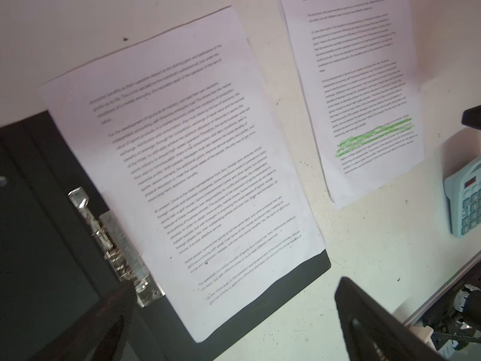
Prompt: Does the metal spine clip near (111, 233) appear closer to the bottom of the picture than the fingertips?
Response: no

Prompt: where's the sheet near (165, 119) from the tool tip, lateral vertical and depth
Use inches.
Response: left: 2.7 in, up: 1.7 in, forward: 6.1 in

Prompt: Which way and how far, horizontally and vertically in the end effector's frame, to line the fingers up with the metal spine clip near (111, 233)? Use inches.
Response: left: 4.2 in, down: 1.4 in

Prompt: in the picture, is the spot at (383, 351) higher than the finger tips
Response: no

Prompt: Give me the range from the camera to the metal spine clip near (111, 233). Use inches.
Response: 7.2 in

